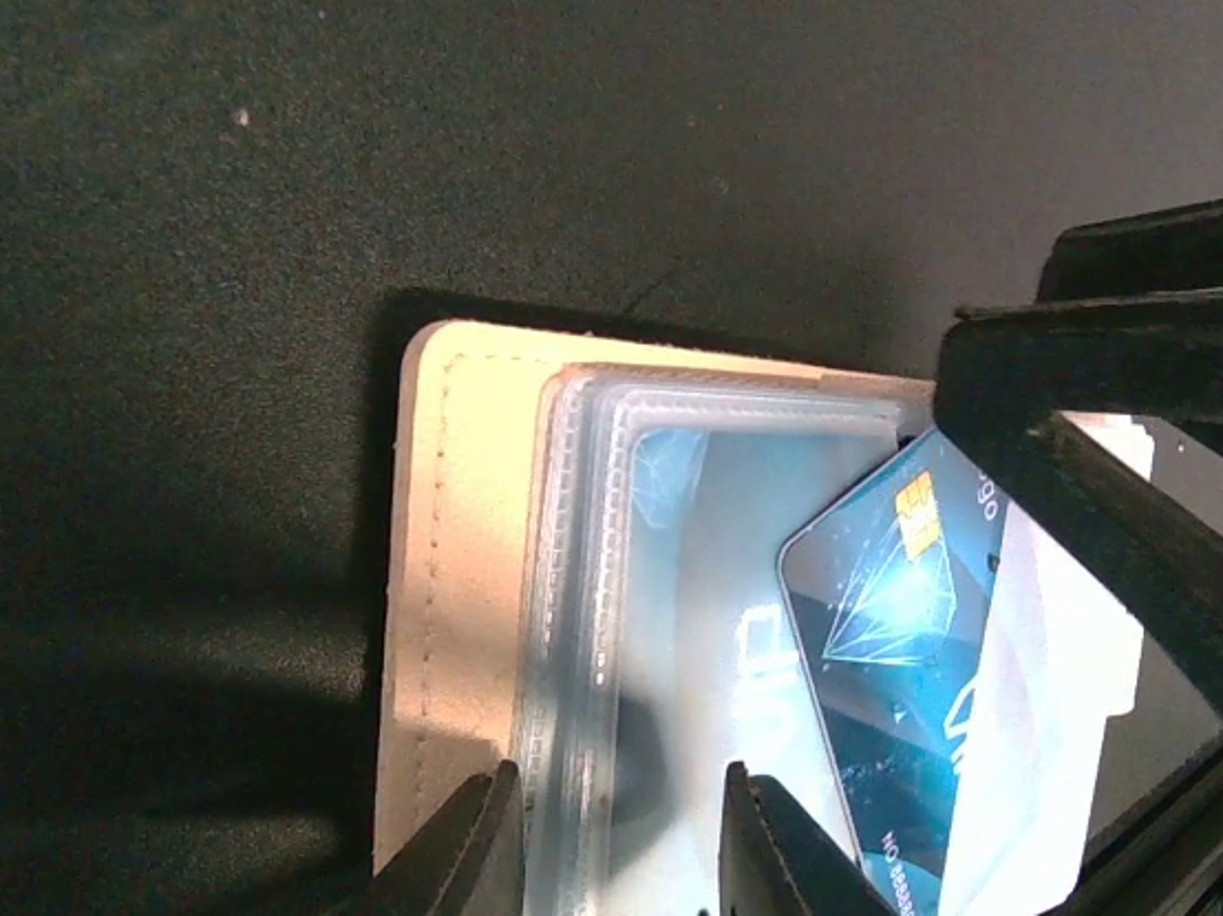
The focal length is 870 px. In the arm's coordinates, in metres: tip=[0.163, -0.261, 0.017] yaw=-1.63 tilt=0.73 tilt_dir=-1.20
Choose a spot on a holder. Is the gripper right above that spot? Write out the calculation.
Holder: pixel (460, 557)
Going straight down, the gripper lands at: (599, 803)
Gap right in the picture ≈ -0.015 m
Gap up in the picture ≈ 0.030 m
Picture right, in the arm's axes = (cos(yaw), sin(yaw)) = (cos(-1.63), sin(-1.63)) = (-0.059, -0.998)
Picture up, in the arm's axes = (-sin(yaw), cos(yaw)) = (0.998, -0.059)
Move = gap right × picture right + gap up × picture up = -0.015 × (-0.059, -0.998) + 0.030 × (0.998, -0.059) = (0.031, 0.013) m
Goal = tip + move = (0.163, -0.261) + (0.031, 0.013) = (0.194, -0.248) m
Length of the move = √(0.031² + 0.013²) = 0.034 m
Lined up (within 0.02 m)? 0.034 ≥ 0.02, so no
